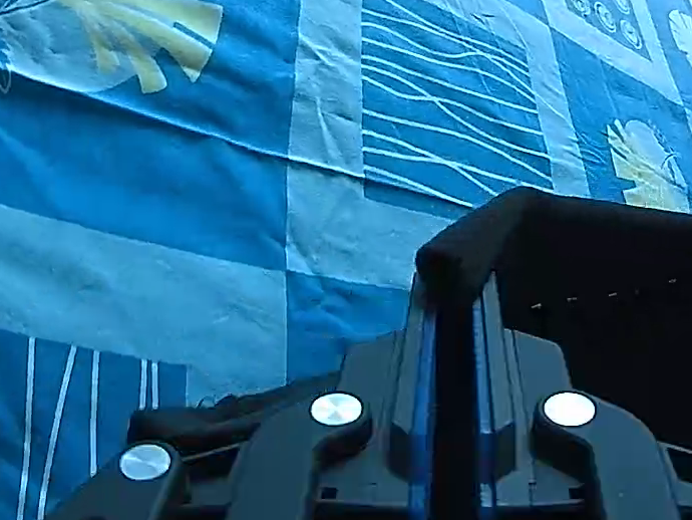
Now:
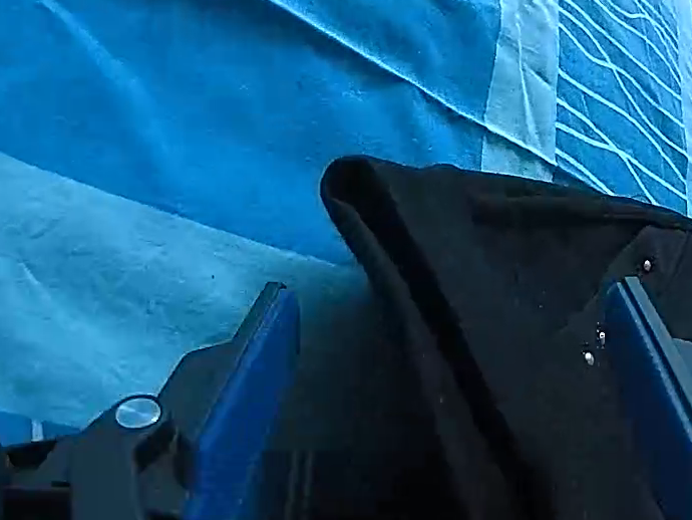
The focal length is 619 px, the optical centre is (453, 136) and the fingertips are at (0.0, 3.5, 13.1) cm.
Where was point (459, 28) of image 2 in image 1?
[258, 96]
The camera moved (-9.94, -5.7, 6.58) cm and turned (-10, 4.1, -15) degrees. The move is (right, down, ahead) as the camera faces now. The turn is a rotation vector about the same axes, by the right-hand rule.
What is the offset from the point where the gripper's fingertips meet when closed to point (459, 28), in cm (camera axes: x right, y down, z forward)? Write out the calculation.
Match in image 1: (258, 96)
Lens distortion: small
Corrected for the turn = (258, 96) rotated by (10, -4.1, 15) degrees = (234, -75)
Disparity in x = 234 - 459 = -225 px
Pixels from centre = 234 - 453 = -219 px
Depth = (focal length × move right - pixels from centre × move ahead) / disparity = (619 × (-9.94) - (-219) × 6.58) / (-225) = (-6152.86 - (-1441.02)) / (-225) = -4711.84 / (-225) = 20.9 cm
Right of the camera = (x - centre x) × depth / focal length = (459 - 453) × 20.9 / 619 = 0.2 cm
Down from the camera = (y - centre y) × depth / focal length = (28 - 136) × 20.9 / 619 = -3.6 cm
Offset = (right, down, depth) - fingertips = (0.2, -3.6, 20.9) - (0.0, 3.5, 13.1) = (0.2, -7.1, 7.8) cm
Would closing now pinch that exact spot? no
